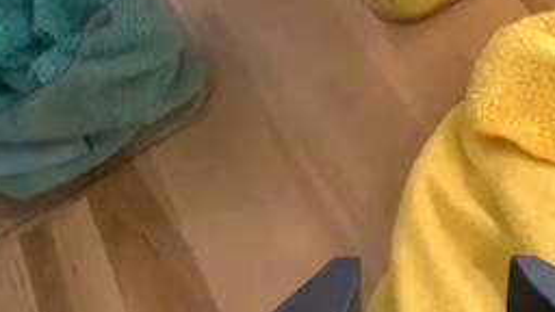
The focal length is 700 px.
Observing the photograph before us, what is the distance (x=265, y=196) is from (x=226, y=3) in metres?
0.148

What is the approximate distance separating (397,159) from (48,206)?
20.5 cm

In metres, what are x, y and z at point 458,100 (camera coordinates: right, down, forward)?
(0.096, -0.029, 0.363)

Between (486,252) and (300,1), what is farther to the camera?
(300,1)

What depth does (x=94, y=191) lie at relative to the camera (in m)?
0.419

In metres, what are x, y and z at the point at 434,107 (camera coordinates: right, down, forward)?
(0.084, -0.026, 0.367)

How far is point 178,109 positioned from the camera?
0.420 meters

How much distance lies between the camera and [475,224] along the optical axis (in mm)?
306

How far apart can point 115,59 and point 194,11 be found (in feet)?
0.370

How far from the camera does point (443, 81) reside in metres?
0.373

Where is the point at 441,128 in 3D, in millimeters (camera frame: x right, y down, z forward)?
(81, -13, 336)

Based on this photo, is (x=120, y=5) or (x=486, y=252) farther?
(x=120, y=5)

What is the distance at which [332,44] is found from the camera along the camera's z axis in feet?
1.353

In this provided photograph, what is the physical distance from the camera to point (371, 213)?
34.9cm

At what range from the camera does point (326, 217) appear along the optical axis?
358 mm

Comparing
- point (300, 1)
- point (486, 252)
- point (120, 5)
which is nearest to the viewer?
point (486, 252)

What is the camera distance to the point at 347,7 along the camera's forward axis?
422 millimetres

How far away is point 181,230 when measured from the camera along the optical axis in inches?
15.14

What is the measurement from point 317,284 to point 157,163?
329 millimetres

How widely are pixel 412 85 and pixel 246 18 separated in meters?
0.125

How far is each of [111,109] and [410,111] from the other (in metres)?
0.158

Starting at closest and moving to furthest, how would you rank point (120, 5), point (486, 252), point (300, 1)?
1. point (486, 252)
2. point (120, 5)
3. point (300, 1)

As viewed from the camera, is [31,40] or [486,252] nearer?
[486,252]
